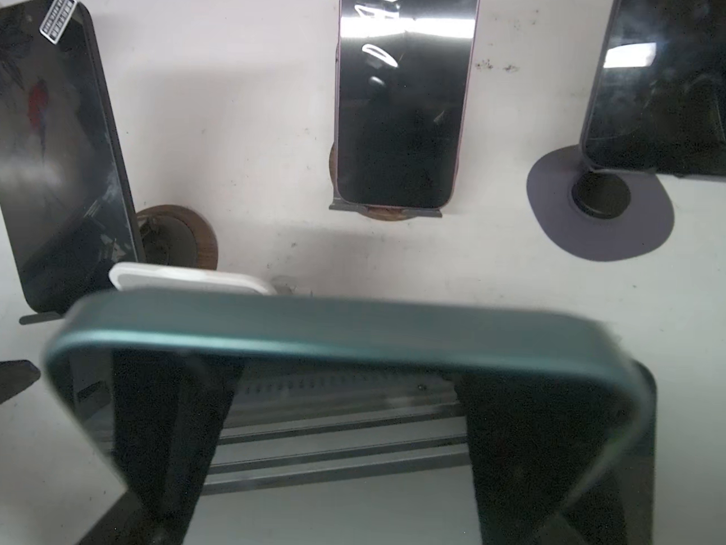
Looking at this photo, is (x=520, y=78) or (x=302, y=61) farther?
(x=302, y=61)

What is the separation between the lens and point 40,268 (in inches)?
7.51

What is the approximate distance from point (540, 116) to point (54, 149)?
0.313m

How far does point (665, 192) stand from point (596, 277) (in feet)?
0.246

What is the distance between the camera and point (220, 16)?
35.7 cm

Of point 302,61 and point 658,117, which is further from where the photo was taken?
point 302,61

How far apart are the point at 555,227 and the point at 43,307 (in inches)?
12.13

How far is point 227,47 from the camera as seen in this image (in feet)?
1.117

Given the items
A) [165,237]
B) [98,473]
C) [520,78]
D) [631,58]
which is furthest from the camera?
[520,78]

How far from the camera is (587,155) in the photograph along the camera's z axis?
0.197m

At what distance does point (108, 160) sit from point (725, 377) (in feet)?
1.112

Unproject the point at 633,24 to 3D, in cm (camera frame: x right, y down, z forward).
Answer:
(12.1, -10.5, 17.4)

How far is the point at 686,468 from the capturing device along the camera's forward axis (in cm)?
20.7

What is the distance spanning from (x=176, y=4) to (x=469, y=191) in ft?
1.183

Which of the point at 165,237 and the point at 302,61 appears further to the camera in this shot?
the point at 302,61

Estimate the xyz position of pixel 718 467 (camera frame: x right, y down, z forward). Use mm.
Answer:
(173, 88, 206)

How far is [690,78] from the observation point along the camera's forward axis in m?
0.177

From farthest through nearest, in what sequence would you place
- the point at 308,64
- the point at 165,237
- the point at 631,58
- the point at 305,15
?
the point at 305,15 > the point at 308,64 > the point at 165,237 > the point at 631,58

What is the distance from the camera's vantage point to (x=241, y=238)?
26.8 centimetres

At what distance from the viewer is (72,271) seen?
19.1 centimetres

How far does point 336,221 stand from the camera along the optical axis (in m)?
0.267

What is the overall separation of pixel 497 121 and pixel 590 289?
13.0cm

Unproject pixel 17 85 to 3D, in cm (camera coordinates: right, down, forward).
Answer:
(-17.6, -8.9, 17.2)
